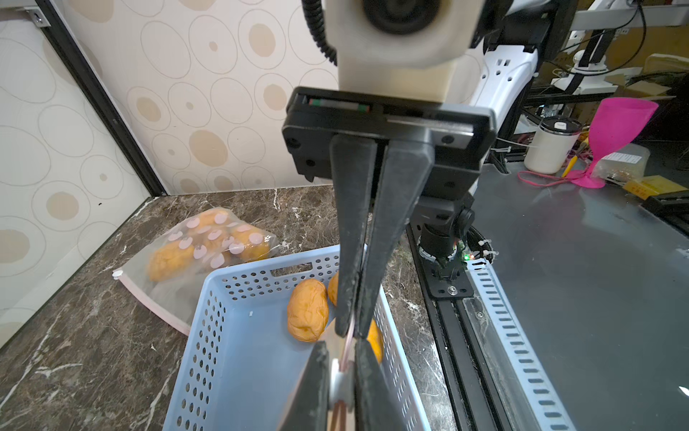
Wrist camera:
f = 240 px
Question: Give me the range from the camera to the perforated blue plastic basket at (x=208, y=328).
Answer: around 0.343 metres

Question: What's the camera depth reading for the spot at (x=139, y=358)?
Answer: around 0.372 metres

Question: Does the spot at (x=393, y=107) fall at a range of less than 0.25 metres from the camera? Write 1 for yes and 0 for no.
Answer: 1

